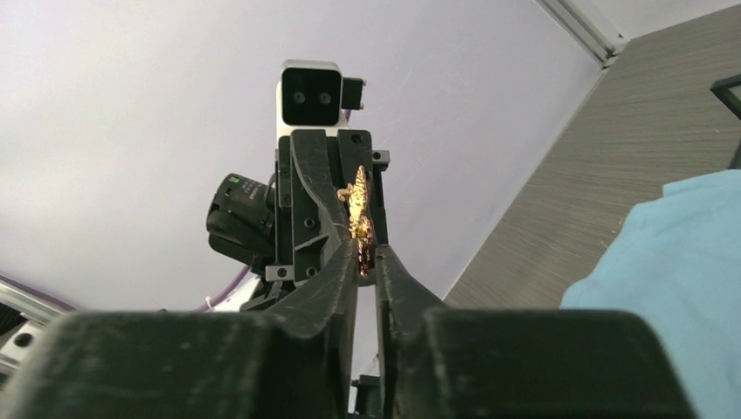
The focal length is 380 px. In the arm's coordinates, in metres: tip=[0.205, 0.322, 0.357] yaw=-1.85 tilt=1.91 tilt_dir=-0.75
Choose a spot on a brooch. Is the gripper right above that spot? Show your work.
Brooch: at (359, 209)
Spot straight below the gripper: below the picture
Error right in the picture ≈ 0.006 m
Error up in the picture ≈ 0.028 m
Picture right, in the arm's axes = (cos(yaw), sin(yaw)) = (cos(-1.85), sin(-1.85)) = (-0.276, -0.961)
Picture up, in the arm's axes = (-sin(yaw), cos(yaw)) = (0.961, -0.276)
Move = error right × picture right + error up × picture up = 0.006 × (-0.276, -0.961) + 0.028 × (0.961, -0.276) = (0.025, -0.013) m
Target = tip + move = (0.205, 0.322) + (0.025, -0.013) = (0.230, 0.309) m
Distance to move = √(0.025² + (-0.013)²) = 0.028 m
Lined up (within 0.02 m)? 0.028 ≥ 0.02, so no
